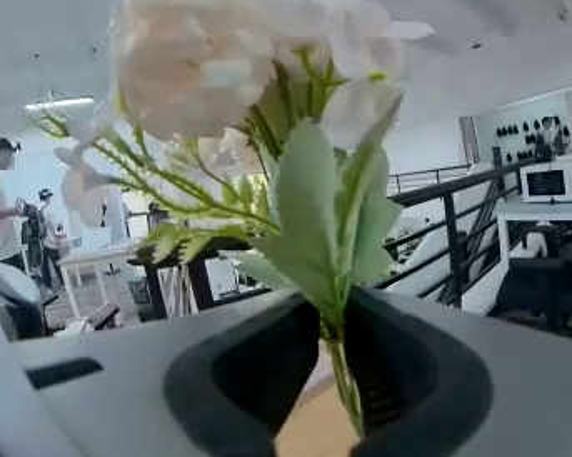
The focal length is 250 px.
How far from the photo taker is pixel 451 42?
11.423 feet

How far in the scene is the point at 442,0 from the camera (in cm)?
227.4

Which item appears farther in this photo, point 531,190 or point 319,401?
point 531,190

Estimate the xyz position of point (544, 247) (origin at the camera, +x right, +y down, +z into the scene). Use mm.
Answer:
(2466, 352, 1742)

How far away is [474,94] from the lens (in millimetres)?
4183

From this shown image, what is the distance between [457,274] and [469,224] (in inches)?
121.03

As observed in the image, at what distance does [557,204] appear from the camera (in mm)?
1008

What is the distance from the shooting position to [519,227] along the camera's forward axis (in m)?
1.887

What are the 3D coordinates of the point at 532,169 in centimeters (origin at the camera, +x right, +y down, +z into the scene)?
(157.3, -29.5, 112.6)

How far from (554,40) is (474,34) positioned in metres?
1.648

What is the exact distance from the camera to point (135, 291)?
297.9 centimetres

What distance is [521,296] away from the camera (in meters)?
0.917

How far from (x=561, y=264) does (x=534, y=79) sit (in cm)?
534.2

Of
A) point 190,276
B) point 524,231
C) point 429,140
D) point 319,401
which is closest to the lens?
point 319,401

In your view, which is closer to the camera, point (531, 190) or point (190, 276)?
point (190, 276)

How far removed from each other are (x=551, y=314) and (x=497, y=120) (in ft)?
20.508

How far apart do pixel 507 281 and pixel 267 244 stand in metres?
1.527

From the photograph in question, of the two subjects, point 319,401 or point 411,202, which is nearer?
point 319,401

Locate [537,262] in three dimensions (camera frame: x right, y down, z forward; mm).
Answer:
(1004, 208, 749)

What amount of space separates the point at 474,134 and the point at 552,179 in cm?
552.8

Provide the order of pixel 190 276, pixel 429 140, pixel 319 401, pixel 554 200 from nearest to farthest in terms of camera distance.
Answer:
pixel 319 401
pixel 190 276
pixel 554 200
pixel 429 140

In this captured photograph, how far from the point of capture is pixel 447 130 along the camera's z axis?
5.079 m

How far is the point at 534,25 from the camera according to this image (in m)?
2.299
